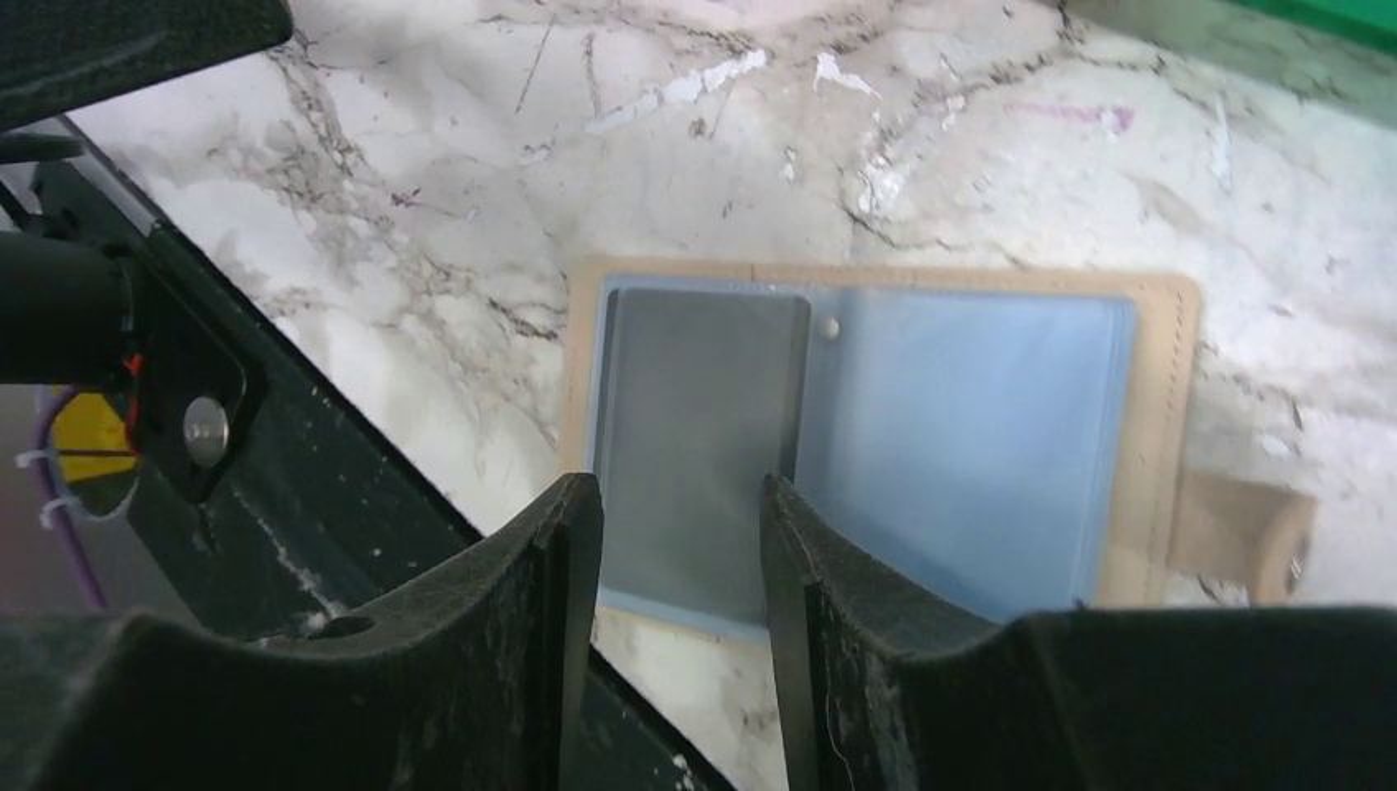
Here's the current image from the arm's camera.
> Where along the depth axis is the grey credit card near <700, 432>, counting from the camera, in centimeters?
~19.2 cm
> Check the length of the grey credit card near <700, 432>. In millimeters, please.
~91 mm
